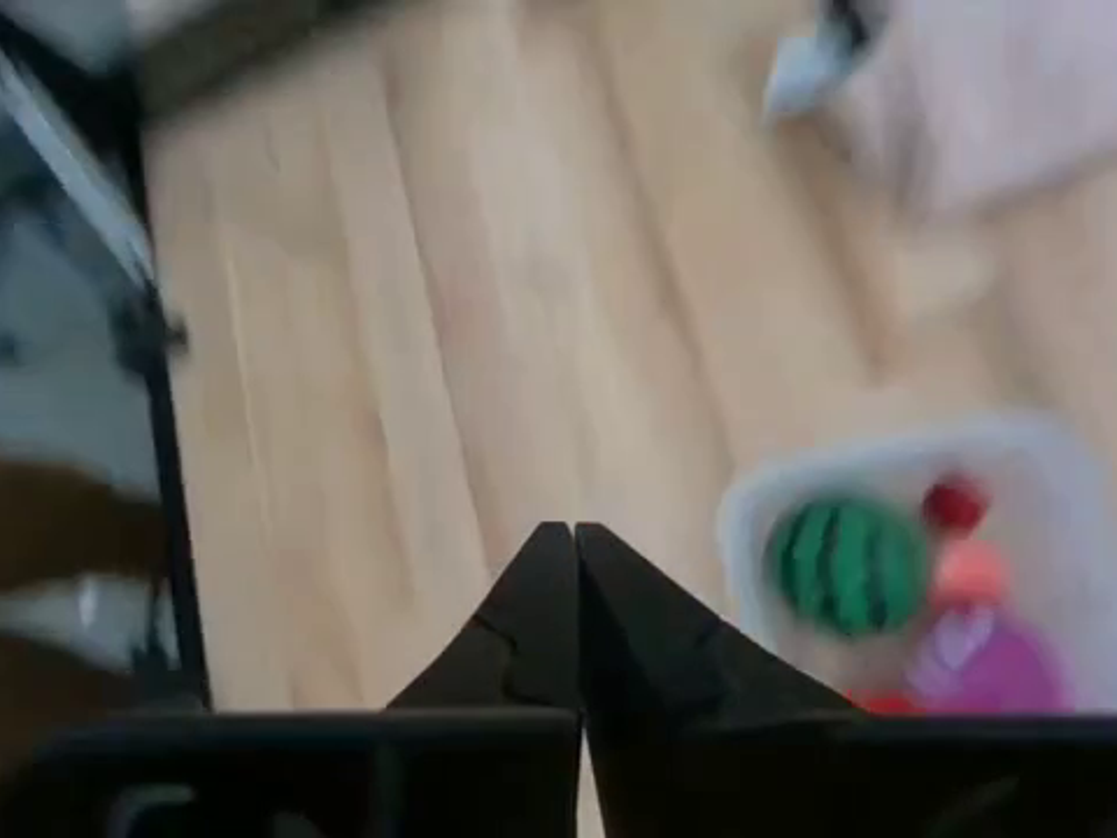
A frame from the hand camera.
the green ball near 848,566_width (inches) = 2.4
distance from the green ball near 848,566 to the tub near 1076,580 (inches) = 4.2
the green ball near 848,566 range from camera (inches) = 10.9
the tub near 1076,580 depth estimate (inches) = 11.8
